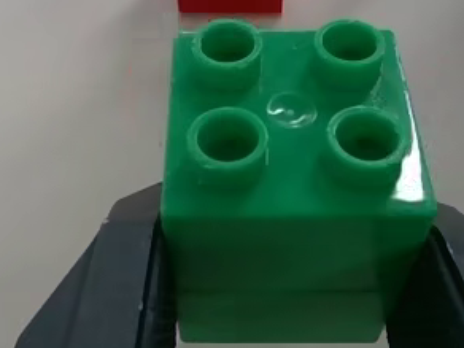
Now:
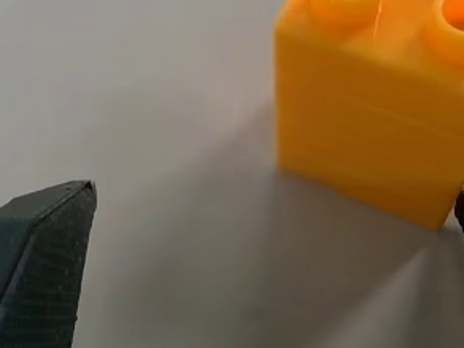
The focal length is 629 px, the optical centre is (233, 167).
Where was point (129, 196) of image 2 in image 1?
out of view
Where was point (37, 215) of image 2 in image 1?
on the gripper
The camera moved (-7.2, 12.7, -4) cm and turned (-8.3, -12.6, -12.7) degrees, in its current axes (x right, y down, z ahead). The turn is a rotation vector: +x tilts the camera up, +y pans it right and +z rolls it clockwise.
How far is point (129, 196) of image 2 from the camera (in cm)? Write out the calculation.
Same point in image 1: out of view, so can't triangulate
Depth by eye ≈ 11.8 cm
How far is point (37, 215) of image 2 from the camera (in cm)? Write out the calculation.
Same point in image 1: it moves with the camera, so can't triangulate
Depth by eye ≈ 7.8 cm
